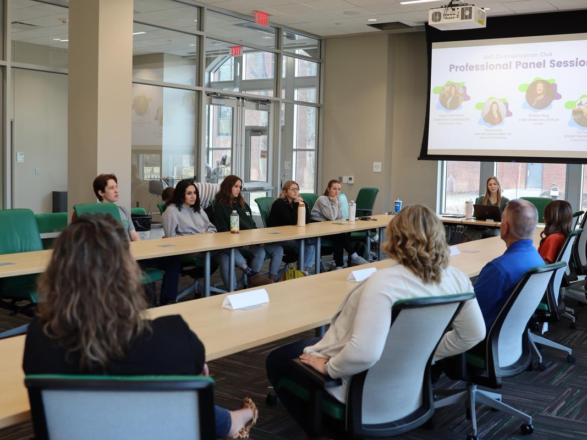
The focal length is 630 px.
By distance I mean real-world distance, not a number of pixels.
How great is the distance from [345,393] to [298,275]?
3444mm

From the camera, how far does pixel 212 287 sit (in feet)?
19.3

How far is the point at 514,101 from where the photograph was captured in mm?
8655

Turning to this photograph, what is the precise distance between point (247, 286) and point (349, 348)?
421cm

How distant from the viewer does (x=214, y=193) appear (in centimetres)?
746

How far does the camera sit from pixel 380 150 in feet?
33.0

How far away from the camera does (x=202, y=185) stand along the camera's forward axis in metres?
7.35

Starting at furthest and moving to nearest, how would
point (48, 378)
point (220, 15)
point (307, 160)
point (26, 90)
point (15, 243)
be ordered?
point (307, 160)
point (220, 15)
point (26, 90)
point (15, 243)
point (48, 378)

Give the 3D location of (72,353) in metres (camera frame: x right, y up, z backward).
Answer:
(-0.53, -0.32, -1.54)

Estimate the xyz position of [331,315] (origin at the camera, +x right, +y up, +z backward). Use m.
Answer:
(0.17, -0.42, -2.79)

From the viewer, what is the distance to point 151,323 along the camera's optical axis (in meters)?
1.64

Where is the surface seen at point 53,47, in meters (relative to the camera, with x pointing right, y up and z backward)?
(-2.55, 1.84, -6.74)

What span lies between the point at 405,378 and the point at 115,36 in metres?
5.35

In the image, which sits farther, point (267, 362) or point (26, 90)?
point (26, 90)

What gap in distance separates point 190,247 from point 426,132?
546cm

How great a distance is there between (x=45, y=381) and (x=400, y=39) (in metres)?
9.51

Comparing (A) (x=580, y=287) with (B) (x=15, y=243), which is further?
(A) (x=580, y=287)

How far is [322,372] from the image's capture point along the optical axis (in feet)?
7.33

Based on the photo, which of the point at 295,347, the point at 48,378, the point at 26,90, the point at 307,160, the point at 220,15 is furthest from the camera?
the point at 307,160

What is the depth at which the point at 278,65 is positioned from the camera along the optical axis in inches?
379

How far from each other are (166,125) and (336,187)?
8.07 ft

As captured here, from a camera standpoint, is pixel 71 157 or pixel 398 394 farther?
pixel 71 157

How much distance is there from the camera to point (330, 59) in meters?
10.5
